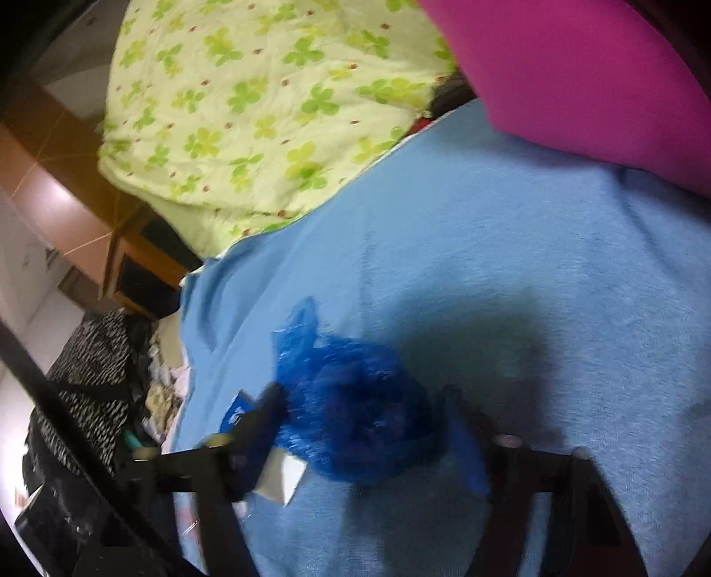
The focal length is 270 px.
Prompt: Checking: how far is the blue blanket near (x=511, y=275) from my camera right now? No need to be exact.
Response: Estimated at 14 cm.

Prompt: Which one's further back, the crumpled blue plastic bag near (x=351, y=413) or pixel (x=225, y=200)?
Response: Pixel (x=225, y=200) is more distant.

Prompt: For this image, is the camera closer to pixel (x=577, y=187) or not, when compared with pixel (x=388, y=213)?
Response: Yes

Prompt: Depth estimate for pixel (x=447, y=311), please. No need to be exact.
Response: 16 cm or so.

